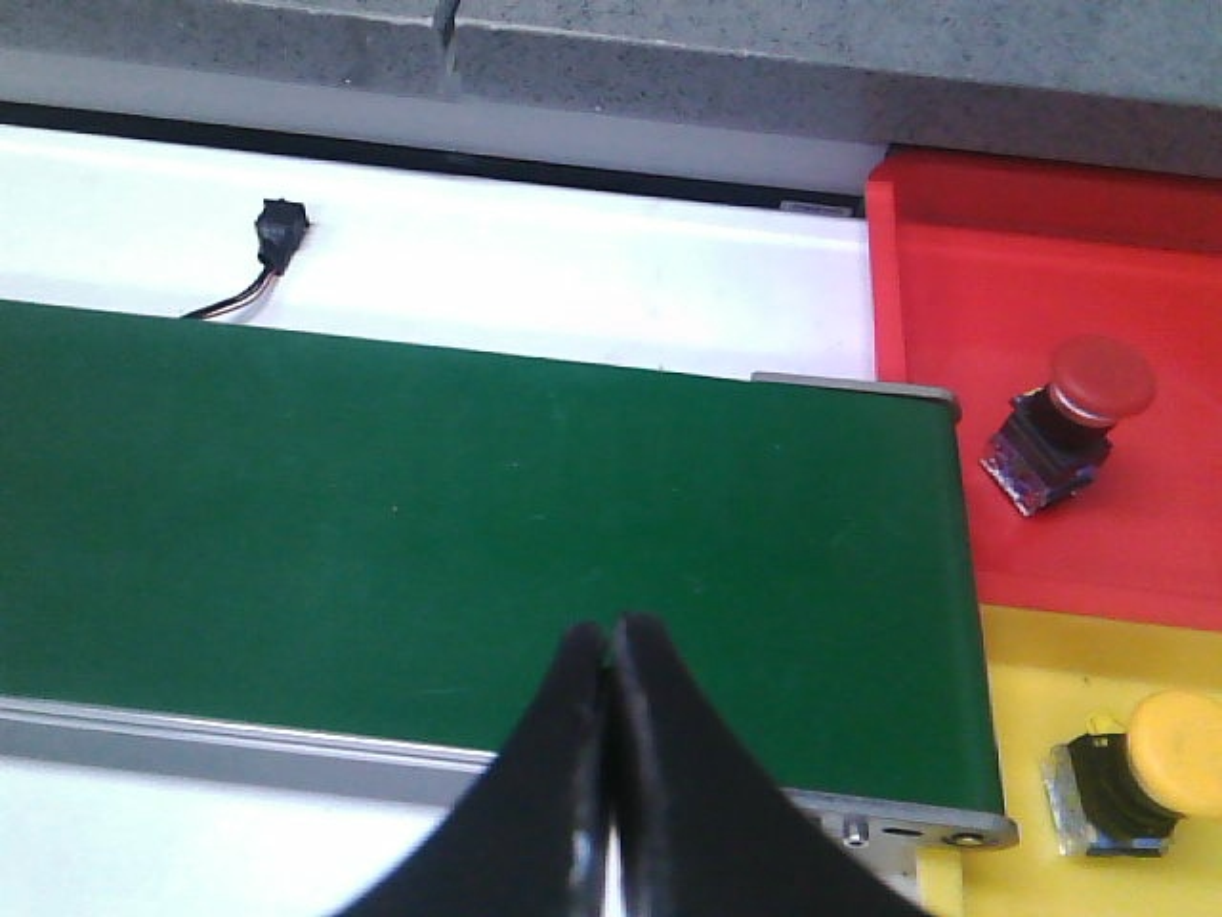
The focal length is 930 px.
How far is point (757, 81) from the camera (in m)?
0.430
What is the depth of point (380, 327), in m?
0.442
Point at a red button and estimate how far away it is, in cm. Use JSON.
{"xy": [1104, 383], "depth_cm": 34.0}
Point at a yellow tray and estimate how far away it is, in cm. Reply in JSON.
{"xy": [1062, 669], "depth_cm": 35.4}
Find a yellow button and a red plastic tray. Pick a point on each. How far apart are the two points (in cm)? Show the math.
Yellow button: at (1177, 725), depth ~ 27.8 cm
Red plastic tray: at (1003, 258), depth ~ 48.1 cm
Offset across the image ~ 17.9 cm
Depth offset = 48.1 - 27.8 = 20.3 cm
Total distance = sqrt(offset across the image**2 + depth offset**2) = sqrt(17.9**2 + 20.3**2) = 27.1 cm
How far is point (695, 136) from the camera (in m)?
0.474
